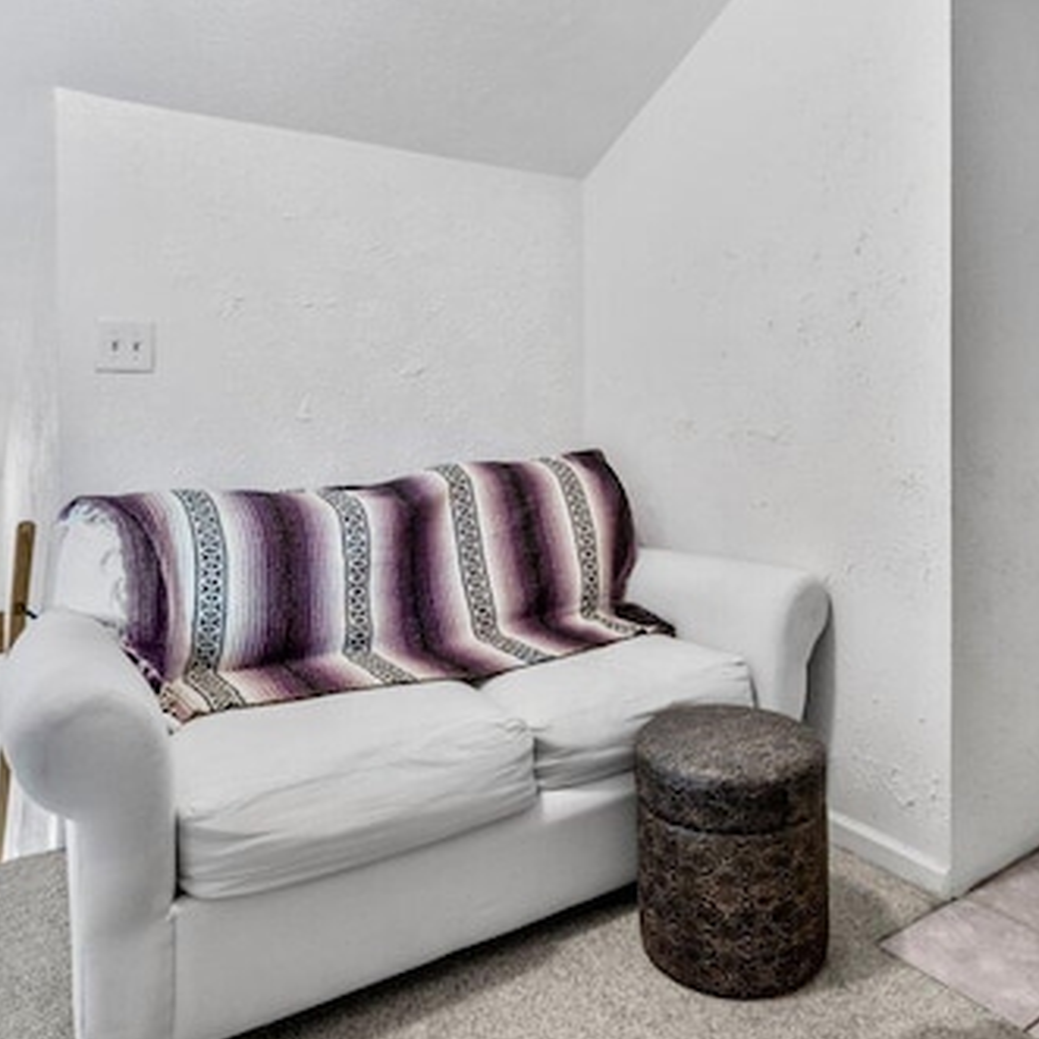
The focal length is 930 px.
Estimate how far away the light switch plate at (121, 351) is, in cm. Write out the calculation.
Edge pixels: (95, 348), (156, 349)
Actual span ≈ 14.1 cm
Span in the image = √((156 - 95)² + (349 - 348)²) = 61 px
Depth = focal length · actual span / span in the image = 930 · 14.1 / 61 = 215.0 cm
